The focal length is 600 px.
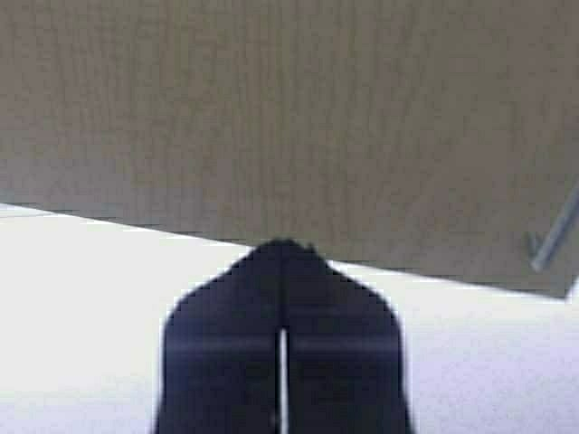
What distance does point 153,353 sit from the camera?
65.5cm
